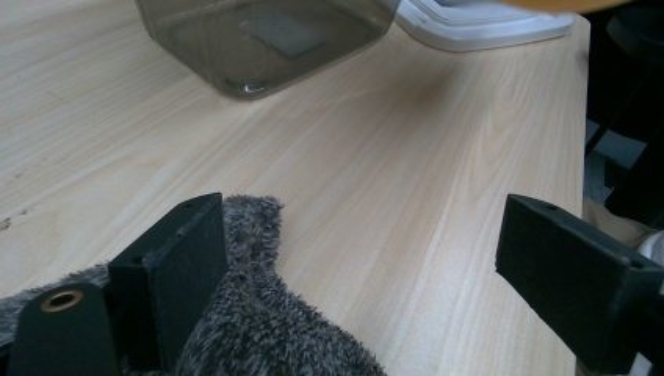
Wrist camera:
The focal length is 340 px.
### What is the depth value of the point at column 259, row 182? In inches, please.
7.8 in

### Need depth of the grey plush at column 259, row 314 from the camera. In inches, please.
4.6 in

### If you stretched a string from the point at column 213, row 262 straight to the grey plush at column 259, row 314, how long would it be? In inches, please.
1.4 in

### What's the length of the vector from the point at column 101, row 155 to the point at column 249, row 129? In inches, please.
3.4 in

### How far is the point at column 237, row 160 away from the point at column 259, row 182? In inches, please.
0.9 in

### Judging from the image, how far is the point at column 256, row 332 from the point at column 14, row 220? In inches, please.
5.6 in

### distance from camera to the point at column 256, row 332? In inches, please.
4.2 in

